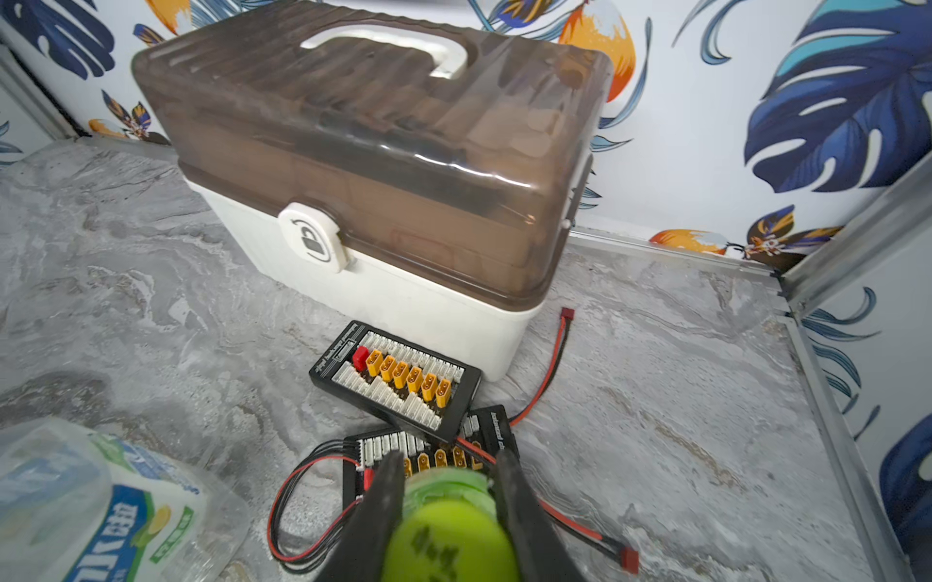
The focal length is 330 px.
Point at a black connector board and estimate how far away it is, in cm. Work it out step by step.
Position in the image: (412, 386)
Endpoints: (326, 350), (466, 410)
Apparent span = √((466 - 326)² + (410 - 350)²) = 152 px
Actual span ≈ 13.9 cm
Distance = focal length · actual span / apparent span = 330 · 13.9 / 152 = 30.2 cm
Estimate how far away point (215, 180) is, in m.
0.270
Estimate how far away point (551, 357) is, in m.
0.332
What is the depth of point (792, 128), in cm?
32.1
